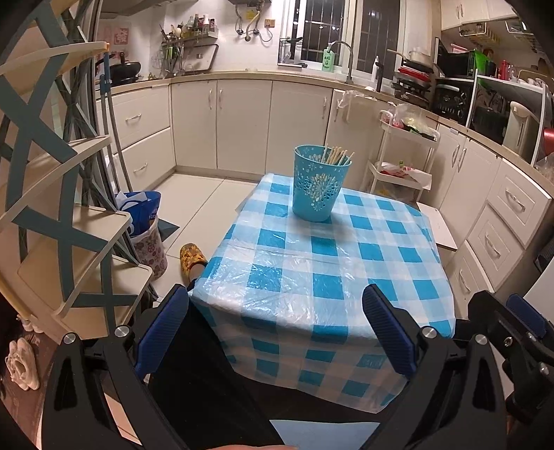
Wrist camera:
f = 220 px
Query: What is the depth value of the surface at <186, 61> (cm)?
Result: Estimated at 145.9 centimetres.
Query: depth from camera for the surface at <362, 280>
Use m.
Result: Roughly 0.413 metres.
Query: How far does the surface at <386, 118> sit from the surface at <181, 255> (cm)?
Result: Approximately 135.3 centimetres.
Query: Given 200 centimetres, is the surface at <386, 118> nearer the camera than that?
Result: Yep.
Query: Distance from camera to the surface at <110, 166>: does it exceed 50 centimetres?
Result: Yep.
